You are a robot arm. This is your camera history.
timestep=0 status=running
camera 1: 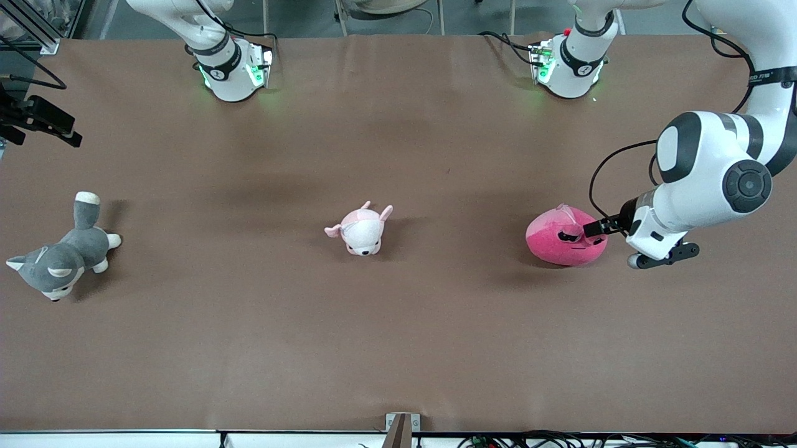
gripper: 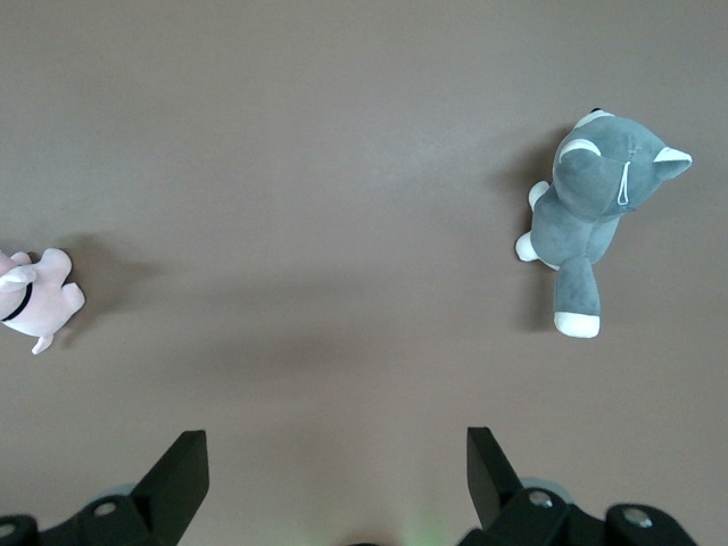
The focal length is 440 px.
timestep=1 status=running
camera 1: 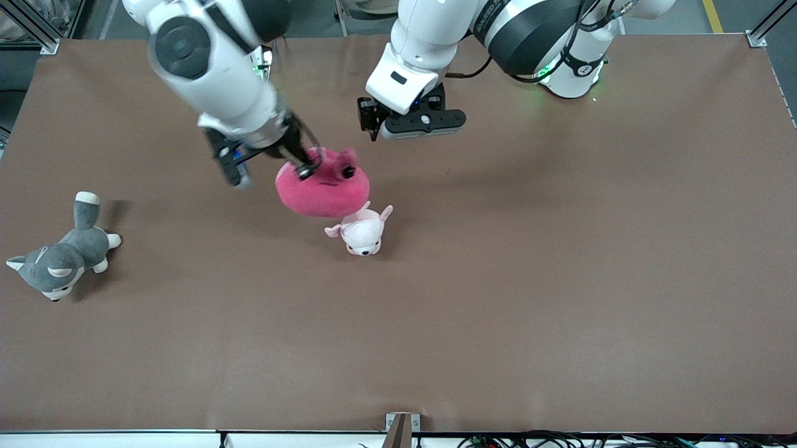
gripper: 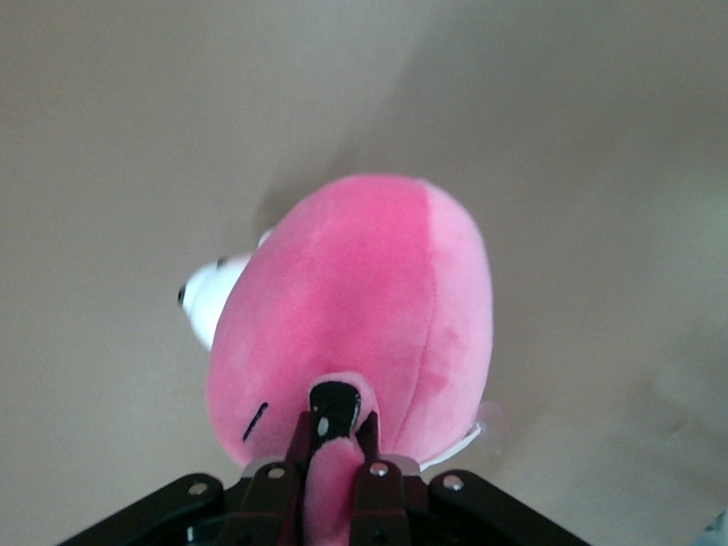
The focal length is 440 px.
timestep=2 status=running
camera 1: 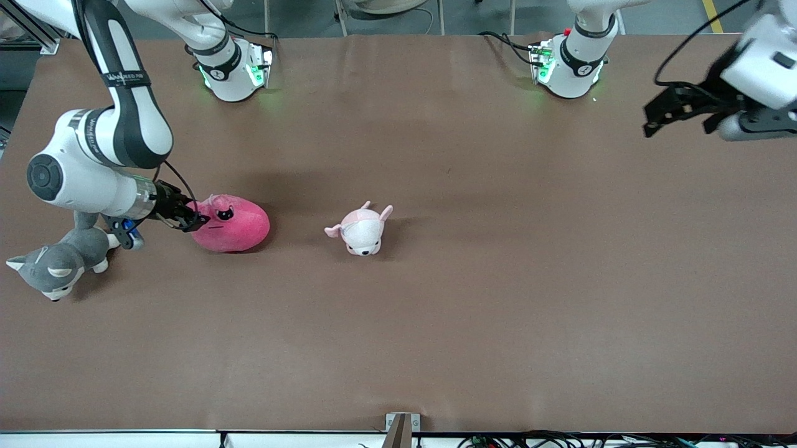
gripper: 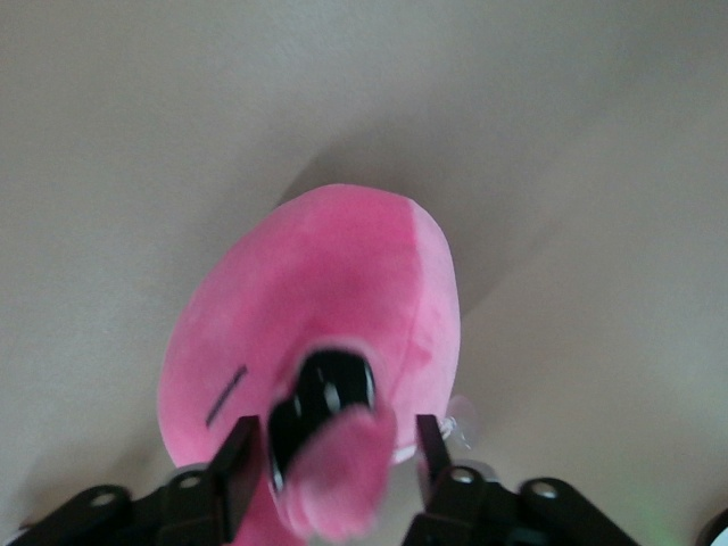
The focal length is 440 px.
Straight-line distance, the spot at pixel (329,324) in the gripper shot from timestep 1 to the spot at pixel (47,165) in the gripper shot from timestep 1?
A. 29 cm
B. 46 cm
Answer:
B.
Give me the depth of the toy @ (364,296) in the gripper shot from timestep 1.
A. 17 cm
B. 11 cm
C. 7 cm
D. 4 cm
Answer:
A.
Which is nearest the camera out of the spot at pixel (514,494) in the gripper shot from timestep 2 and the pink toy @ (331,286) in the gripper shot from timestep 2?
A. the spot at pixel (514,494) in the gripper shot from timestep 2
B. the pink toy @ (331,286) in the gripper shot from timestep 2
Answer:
A.
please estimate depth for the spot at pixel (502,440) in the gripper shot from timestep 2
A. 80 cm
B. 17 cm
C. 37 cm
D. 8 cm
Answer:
C.
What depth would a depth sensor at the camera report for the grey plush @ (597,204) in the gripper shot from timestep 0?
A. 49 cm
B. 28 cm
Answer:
A.
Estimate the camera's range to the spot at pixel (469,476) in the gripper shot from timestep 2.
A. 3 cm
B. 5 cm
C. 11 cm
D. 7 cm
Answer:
C.
